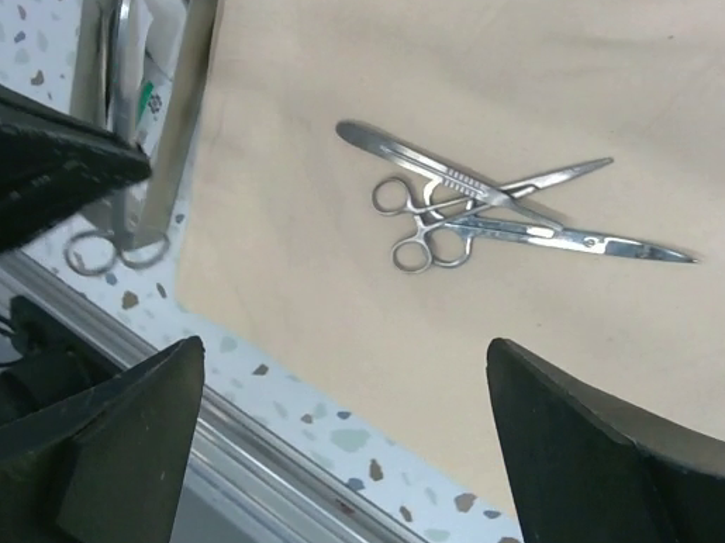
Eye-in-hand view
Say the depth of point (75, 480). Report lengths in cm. 7.8 centimetres.
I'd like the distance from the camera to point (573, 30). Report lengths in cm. 25.2 centimetres.
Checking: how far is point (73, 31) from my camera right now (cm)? 40.3 centimetres.
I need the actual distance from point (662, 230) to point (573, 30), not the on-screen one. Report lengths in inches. 4.0 inches.
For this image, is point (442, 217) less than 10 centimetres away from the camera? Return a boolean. False
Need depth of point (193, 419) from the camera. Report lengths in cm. 13.8 centimetres.
